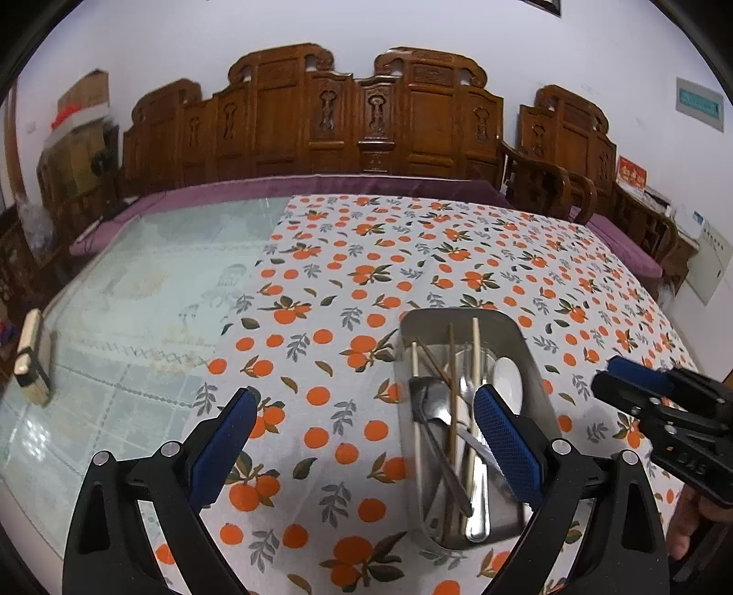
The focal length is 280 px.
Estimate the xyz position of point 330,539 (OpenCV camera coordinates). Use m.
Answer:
(-0.026, 0.169, 0.157)

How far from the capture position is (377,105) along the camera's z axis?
1.002 metres

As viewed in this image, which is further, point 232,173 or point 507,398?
point 232,173

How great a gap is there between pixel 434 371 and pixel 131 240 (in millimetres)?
739

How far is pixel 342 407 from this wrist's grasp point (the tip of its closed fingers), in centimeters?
12.7

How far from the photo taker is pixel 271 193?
958 mm

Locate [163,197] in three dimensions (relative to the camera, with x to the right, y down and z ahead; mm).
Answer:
(-1014, -570, 1059)

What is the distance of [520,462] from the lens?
0.069 m

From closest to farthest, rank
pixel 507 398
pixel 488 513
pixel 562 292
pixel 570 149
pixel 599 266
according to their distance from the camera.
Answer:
1. pixel 488 513
2. pixel 507 398
3. pixel 562 292
4. pixel 599 266
5. pixel 570 149

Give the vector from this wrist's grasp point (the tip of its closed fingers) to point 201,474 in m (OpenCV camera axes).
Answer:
(-0.047, 0.012, -0.070)

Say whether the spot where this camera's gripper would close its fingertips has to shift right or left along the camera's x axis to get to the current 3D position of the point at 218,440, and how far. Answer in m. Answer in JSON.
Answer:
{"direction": "left", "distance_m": 0.047}

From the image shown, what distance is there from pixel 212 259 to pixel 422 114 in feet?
3.644

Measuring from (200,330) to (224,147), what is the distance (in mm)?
1225

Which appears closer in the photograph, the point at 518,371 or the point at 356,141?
the point at 518,371

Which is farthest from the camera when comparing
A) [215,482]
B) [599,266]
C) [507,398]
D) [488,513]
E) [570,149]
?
[570,149]

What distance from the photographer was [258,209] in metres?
0.568

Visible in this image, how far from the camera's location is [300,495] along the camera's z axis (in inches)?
7.16

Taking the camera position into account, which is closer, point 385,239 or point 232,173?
point 385,239

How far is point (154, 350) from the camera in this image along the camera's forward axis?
282 mm

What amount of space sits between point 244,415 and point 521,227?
0.651 m

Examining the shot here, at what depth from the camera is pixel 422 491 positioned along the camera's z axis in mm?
182

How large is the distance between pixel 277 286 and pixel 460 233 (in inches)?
13.69

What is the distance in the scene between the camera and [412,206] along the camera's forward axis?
58.9 centimetres

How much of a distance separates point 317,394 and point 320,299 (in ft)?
0.445

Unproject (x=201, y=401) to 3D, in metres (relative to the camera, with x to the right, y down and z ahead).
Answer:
(-0.163, 0.089, 0.236)

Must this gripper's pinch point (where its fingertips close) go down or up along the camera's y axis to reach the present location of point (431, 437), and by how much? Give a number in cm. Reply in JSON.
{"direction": "down", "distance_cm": 6.8}

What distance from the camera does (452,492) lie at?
171mm
